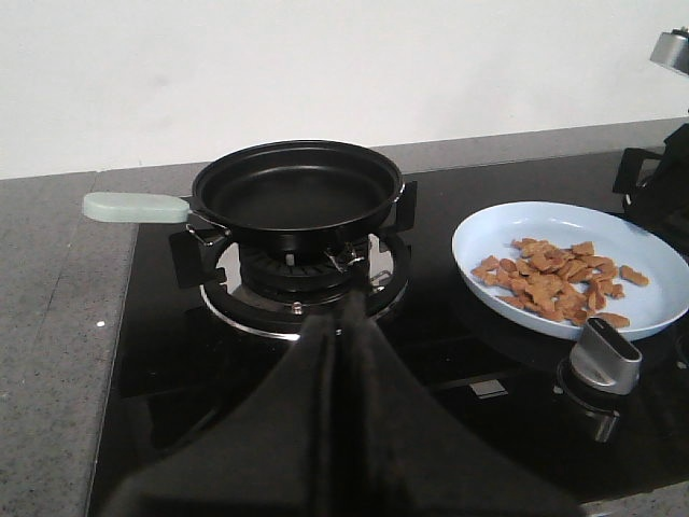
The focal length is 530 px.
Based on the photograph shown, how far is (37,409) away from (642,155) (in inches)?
21.93

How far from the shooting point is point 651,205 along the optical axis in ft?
1.50

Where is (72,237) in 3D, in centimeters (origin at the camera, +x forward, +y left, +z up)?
(51.7, 26.5, -0.3)

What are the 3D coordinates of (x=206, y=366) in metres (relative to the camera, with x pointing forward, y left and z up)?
(0.366, 0.096, -0.091)

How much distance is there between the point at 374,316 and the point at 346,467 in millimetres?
315

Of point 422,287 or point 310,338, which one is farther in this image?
point 422,287

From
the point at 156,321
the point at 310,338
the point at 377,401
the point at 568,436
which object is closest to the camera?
the point at 377,401

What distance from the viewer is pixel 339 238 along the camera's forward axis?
36.3 centimetres

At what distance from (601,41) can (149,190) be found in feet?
2.03

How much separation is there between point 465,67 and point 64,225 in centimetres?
51.2

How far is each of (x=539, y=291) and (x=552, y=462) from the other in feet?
0.47

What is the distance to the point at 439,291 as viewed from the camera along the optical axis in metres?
0.43

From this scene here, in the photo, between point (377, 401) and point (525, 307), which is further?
point (525, 307)

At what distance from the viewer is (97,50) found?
579 mm

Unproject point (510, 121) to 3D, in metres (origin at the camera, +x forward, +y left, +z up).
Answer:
(0.752, -0.235, 0.161)

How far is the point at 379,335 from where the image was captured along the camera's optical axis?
0.11 m

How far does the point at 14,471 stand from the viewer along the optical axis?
0.30m

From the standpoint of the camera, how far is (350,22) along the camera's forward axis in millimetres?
628

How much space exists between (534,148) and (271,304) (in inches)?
18.54

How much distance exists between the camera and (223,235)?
0.38 metres

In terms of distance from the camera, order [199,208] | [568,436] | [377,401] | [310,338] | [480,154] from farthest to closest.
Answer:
[480,154] → [199,208] → [568,436] → [310,338] → [377,401]

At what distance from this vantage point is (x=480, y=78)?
706 mm

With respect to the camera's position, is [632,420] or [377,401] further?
[632,420]
